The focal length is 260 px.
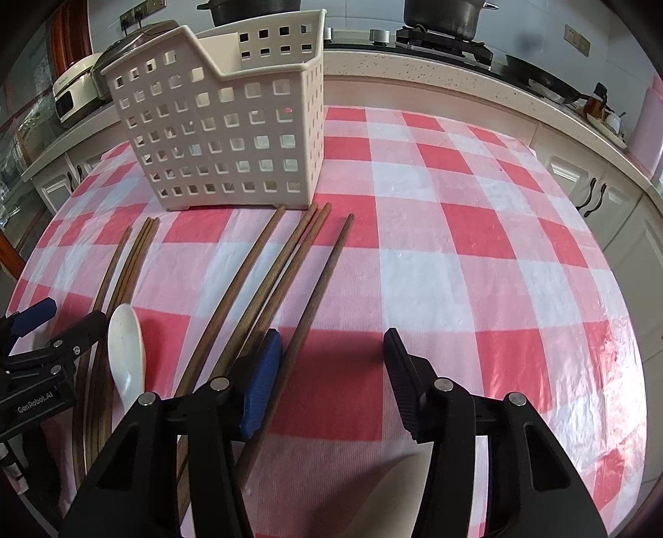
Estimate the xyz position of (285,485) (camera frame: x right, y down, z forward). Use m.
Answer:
(-0.022, 0.097, 0.086)

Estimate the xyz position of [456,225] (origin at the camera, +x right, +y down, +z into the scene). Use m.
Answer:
(0.095, -0.037, 0.179)

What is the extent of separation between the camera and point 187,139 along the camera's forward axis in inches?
5.30

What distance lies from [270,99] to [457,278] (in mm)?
156

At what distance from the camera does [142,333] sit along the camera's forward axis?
0.127 meters

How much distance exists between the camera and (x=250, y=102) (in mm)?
115

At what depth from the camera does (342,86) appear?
308 mm

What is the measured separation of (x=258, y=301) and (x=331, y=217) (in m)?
0.081

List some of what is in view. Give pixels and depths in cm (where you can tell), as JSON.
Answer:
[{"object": "pink flask", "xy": [652, 123]}, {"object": "white spoon", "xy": [126, 347], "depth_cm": 10.5}, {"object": "stove", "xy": [442, 42]}, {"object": "white perforated utensil basket", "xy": [232, 132], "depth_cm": 13.2}]

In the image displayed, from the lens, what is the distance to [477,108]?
302mm

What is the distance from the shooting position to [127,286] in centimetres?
14.3

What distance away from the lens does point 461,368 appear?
11.8 cm

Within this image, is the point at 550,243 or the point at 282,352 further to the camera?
the point at 550,243

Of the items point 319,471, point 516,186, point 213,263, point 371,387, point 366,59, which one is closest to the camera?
point 319,471

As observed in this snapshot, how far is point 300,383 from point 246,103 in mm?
154

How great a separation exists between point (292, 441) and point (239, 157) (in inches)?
6.62

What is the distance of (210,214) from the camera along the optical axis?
187mm

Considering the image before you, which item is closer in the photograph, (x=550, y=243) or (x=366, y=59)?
(x=550, y=243)
